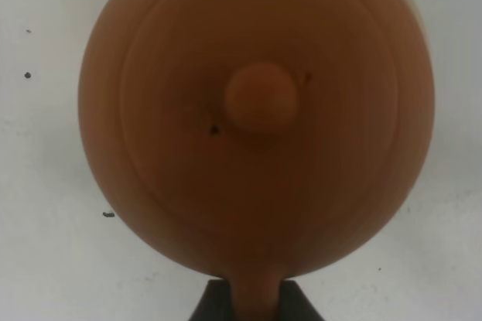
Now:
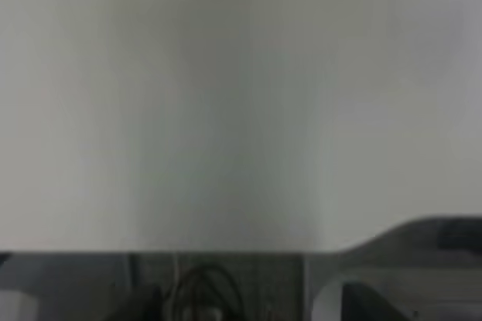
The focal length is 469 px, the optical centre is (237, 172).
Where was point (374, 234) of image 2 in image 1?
out of view
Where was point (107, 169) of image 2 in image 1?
out of view
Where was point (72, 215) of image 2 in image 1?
out of view
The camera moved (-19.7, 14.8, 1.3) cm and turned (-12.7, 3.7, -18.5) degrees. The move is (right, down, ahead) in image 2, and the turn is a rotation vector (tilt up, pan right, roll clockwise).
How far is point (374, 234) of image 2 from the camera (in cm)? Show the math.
Match in image 1: out of view, so can't triangulate
Depth by eye ≈ 27.5 cm
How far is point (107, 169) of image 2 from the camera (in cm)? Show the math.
Match in image 1: out of view, so can't triangulate
Depth by eye ≈ 28.5 cm
